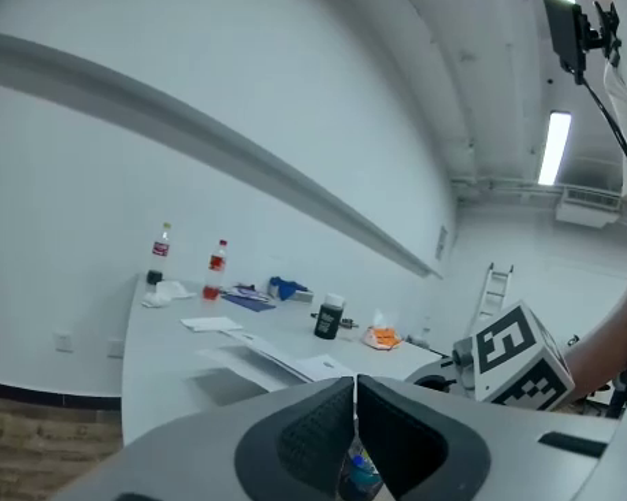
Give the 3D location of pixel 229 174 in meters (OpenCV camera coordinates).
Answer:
(-0.459, -0.412, 1.098)

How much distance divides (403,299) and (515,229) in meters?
2.580

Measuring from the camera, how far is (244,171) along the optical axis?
3.766 feet

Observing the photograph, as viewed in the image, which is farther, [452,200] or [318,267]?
[452,200]

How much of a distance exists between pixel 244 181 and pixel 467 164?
311.7 centimetres

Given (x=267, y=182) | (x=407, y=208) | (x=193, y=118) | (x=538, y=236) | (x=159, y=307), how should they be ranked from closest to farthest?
(x=159, y=307), (x=193, y=118), (x=267, y=182), (x=407, y=208), (x=538, y=236)

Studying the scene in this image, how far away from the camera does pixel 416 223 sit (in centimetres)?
228.3

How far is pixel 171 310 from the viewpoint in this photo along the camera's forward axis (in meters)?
0.558

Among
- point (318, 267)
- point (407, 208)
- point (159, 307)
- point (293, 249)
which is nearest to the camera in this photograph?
point (159, 307)

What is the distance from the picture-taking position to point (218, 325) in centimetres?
55.7

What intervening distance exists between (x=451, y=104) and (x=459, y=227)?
2.429m

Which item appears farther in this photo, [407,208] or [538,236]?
[538,236]

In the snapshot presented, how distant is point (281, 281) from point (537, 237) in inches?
164.66

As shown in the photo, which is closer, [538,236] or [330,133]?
[330,133]

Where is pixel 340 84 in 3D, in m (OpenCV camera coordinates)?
(0.144, -1.191, 1.287)

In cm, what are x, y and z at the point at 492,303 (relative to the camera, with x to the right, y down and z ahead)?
(301.8, 84.8, 266.0)

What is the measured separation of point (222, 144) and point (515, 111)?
2980mm

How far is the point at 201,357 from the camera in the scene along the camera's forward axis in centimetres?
36.3

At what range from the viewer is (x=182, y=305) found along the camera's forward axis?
62.5 centimetres

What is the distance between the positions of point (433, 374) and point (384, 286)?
218.5 cm

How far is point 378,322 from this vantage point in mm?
762

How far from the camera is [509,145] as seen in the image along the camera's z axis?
1947 millimetres

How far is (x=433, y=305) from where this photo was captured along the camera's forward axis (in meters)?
3.399
